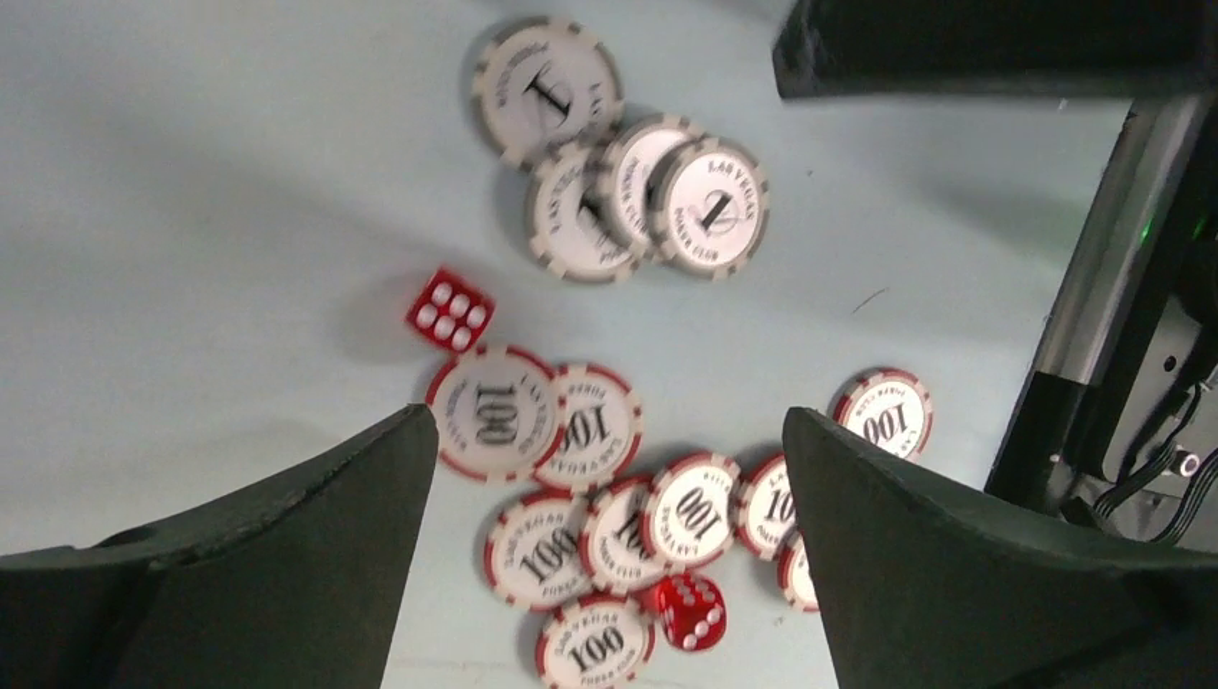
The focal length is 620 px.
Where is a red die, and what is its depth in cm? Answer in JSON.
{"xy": [450, 315], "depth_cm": 15.4}
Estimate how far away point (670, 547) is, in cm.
19.3
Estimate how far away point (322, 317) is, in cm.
16.0
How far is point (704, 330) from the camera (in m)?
0.190
